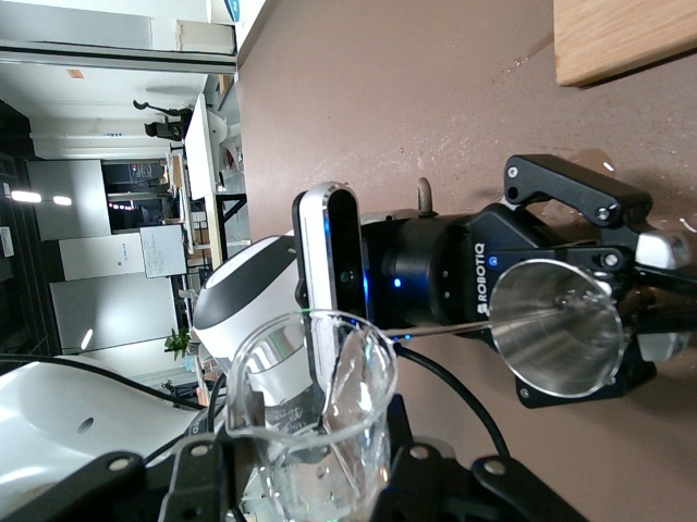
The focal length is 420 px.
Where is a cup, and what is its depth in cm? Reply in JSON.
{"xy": [559, 326], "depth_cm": 17.9}
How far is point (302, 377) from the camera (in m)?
0.157
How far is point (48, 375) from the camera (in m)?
0.402
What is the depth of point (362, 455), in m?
0.131
